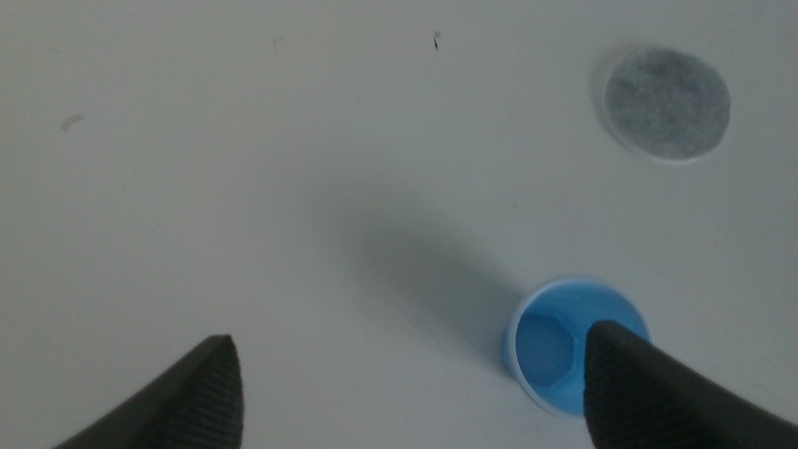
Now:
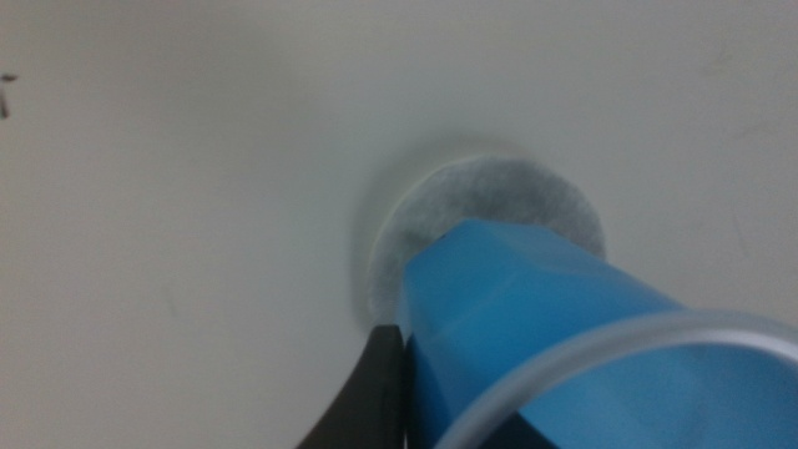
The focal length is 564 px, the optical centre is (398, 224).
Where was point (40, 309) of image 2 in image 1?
[440, 148]
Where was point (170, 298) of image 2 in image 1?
[497, 143]
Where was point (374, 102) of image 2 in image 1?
[578, 63]
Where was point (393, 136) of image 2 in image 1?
[590, 77]
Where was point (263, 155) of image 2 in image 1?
[531, 83]
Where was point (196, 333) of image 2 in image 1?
[510, 159]
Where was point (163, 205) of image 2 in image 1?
[490, 102]
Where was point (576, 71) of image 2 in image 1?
[679, 45]
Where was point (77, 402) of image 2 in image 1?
[458, 190]
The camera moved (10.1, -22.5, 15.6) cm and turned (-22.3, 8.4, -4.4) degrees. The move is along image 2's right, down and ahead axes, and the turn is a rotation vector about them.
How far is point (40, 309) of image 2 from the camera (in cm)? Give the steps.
Match in image 1: (440, 148)
Lens distortion: small
Without the rotation = (440, 148) rotated by (22.3, -8.4, 4.4) degrees = (372, -100)
Parallax in y = -100 - 309 = -409 px
Pixels from centre = -100 - 224 = -324 px
Depth = (focal length · move down - pixels from centre · move ahead) / parallax = (564 · (-22.5) - (-324) · 15.6) / (-409) = (-12690 - (-5054.4)) / (-409) = -7635.6 / (-409) = 18.7 cm
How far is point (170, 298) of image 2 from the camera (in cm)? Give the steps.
Match in image 1: (497, 143)
Lens distortion: small
Without the rotation = (497, 143) rotated by (22.3, -8.4, 4.4) degrees = (436, -98)
Parallax in y = -98 - 298 = -396 px
Pixels from centre = -98 - 224 = -322 px
Depth = (focal length · move down - pixels from centre · move ahead) / parallax = (564 · (-22.5) - (-322) · 15.6) / (-396) = (-12690 - (-5023.2)) / (-396) = -7666.8 / (-396) = 19.4 cm
